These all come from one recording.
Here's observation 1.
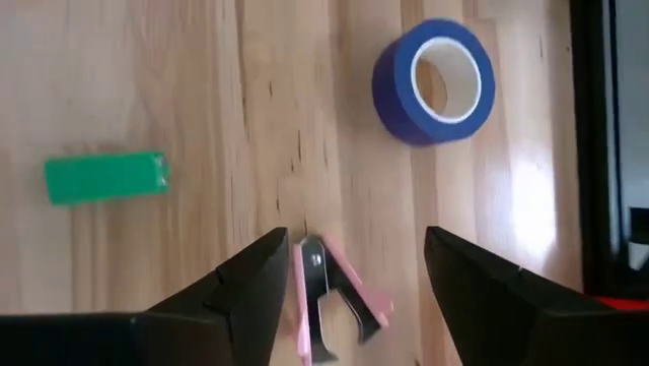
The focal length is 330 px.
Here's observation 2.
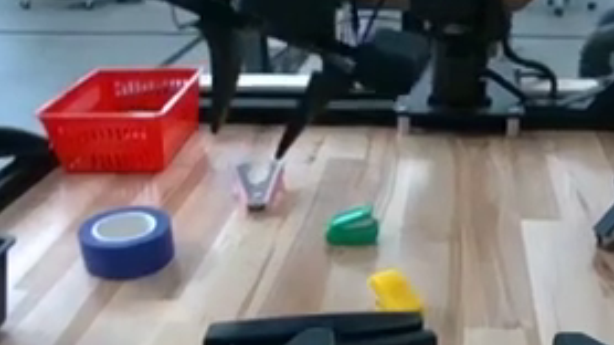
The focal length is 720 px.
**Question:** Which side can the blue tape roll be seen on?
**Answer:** left

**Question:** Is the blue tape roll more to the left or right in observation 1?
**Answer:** right

